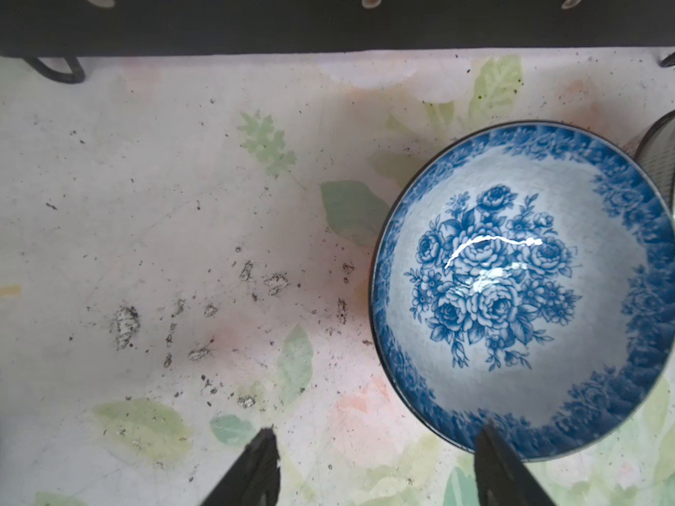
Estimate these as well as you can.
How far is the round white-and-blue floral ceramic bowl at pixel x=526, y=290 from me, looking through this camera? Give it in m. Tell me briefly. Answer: Looks like 0.164m.
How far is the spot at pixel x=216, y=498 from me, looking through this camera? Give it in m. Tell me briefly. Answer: Looks like 0.072m.
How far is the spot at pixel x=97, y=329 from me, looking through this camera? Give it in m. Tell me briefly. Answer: Looks like 0.176m.
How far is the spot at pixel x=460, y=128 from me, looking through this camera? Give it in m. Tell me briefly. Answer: Looks like 0.202m.
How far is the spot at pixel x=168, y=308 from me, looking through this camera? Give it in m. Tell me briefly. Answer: Looks like 0.180m.
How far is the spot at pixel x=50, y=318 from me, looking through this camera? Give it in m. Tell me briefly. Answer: Looks like 0.174m.
